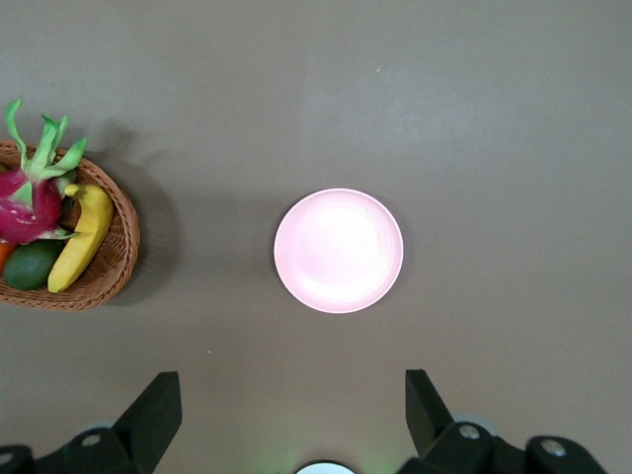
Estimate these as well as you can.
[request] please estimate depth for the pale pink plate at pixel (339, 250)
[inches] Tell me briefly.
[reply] Looking through the camera, the pale pink plate at pixel (339, 250) is about 23.4in away.
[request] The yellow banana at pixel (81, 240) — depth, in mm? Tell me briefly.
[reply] The yellow banana at pixel (81, 240) is at a depth of 565mm.
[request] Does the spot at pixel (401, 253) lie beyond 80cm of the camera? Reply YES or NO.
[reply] NO
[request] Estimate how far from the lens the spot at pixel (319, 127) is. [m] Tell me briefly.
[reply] Looking through the camera, the spot at pixel (319, 127) is about 0.566m away.
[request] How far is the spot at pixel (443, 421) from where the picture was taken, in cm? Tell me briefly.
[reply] The depth of the spot at pixel (443, 421) is 11.4cm.
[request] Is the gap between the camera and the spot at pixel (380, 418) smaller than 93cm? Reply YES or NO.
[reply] YES
